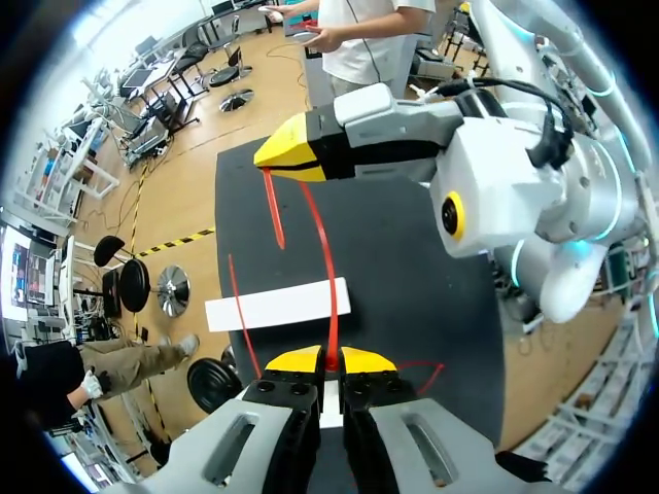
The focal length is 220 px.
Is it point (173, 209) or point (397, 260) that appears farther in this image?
point (173, 209)

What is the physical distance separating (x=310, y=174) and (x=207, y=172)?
176.4 centimetres

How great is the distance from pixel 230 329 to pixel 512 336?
1610mm

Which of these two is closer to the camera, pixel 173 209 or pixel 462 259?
pixel 462 259

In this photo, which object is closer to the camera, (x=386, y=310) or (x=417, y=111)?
(x=417, y=111)

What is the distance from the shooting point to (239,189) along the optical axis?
53.9 cm

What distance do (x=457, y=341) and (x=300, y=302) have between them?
0.391m

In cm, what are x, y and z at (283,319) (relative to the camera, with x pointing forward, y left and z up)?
(36.2, 8.8, -11.4)

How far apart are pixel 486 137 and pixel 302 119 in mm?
102

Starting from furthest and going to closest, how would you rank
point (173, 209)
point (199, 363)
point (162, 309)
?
point (173, 209)
point (162, 309)
point (199, 363)

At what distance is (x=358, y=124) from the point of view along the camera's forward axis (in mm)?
97

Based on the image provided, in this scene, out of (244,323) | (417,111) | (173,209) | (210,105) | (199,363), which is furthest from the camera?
(210,105)

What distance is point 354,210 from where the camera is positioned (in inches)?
20.31

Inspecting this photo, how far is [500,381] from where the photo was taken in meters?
0.405

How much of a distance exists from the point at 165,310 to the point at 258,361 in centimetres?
136.1

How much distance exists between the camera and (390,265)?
1.599ft

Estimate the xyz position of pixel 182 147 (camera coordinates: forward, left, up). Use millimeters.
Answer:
(1555, 1477, 1041)

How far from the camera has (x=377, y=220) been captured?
510 mm

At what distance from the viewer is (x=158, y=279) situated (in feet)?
4.258

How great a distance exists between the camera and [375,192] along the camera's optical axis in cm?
52.4

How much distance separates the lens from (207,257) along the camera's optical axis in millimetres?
1318

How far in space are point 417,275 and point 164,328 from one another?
1.749 meters

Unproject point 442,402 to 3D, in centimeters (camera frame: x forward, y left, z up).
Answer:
(40.9, -27.4, -37.8)
